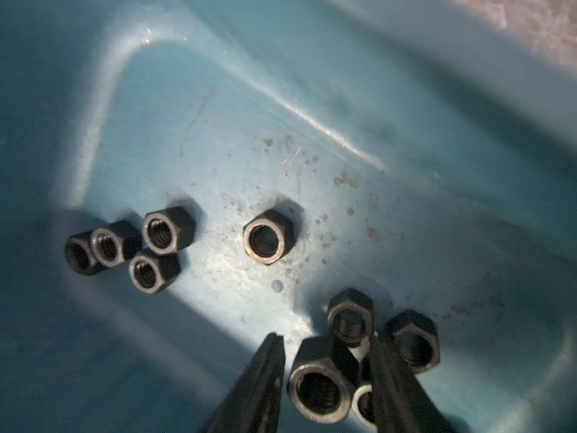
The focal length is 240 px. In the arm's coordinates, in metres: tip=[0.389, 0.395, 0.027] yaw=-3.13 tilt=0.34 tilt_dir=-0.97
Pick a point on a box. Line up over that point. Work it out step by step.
Box: pixel (352, 123)
Where the gripper would land: (325, 350)
Gap right in the image ≈ 0.008 m
Gap up in the image ≈ 0.080 m
Image right, in the arm's axes = (cos(yaw), sin(yaw)) = (cos(-3.13), sin(-3.13)) = (-1.000, -0.012)
Image up, in the arm's axes = (-sin(yaw), cos(yaw)) = (0.012, -1.000)
Move = gap right * image right + gap up * image up = 0.008 * (-1.000, -0.012) + 0.080 * (0.012, -1.000) = (-0.007, -0.080) m
Target = tip + move = (0.389, 0.395) + (-0.007, -0.080) = (0.382, 0.315) m
Distance to move = sqrt((-0.007)^2 + (-0.080)^2) = 0.080 m
Lined up before the move (within 0.02 m)? 0.080 >= 0.02, so no
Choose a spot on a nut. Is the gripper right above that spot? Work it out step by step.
Nut: pixel (319, 386)
Where the gripper would land: (325, 350)
Gap right in the image ≈ -0.002 m
Gap up in the image ≈ -0.013 m
Image right, in the arm's axes = (cos(yaw), sin(yaw)) = (cos(-3.13), sin(-3.13)) = (-1.000, -0.012)
Image up, in the arm's axes = (-sin(yaw), cos(yaw)) = (0.012, -1.000)
Move = gap right * image right + gap up * image up = -0.002 * (-1.000, -0.012) + (-0.013) * (0.012, -1.000) = (0.002, 0.013) m
Target = tip + move = (0.389, 0.395) + (0.002, 0.013) = (0.391, 0.408) m
Distance to move = sqrt(0.002^2 + 0.013^2) = 0.013 m
Lined up (within 0.02 m)? 0.013 < 0.02, so yes
